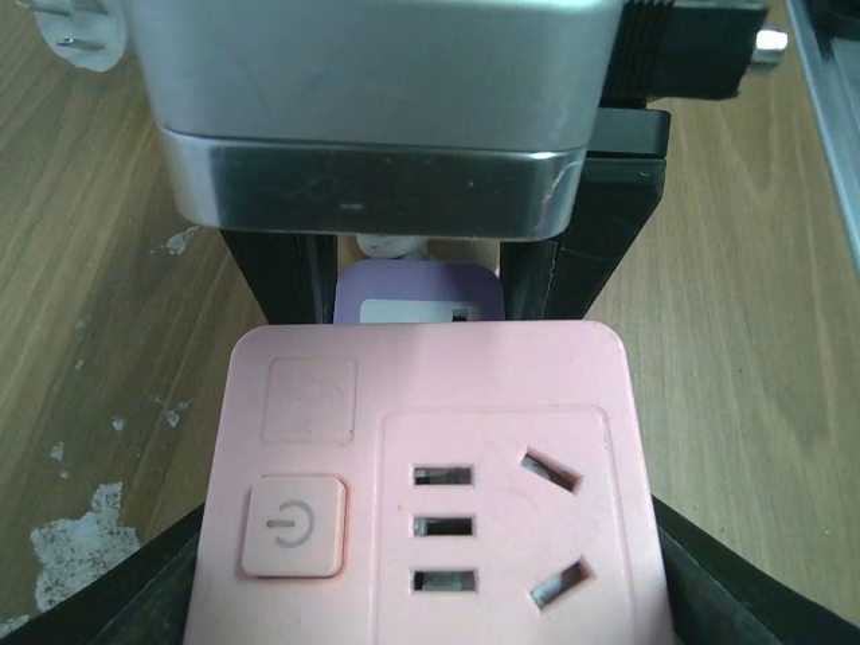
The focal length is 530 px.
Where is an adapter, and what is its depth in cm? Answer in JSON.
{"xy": [427, 484], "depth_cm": 7.1}
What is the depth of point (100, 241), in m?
0.188
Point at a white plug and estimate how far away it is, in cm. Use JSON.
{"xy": [85, 32], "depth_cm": 19.0}
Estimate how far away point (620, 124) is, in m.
0.099
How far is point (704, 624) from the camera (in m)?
0.061
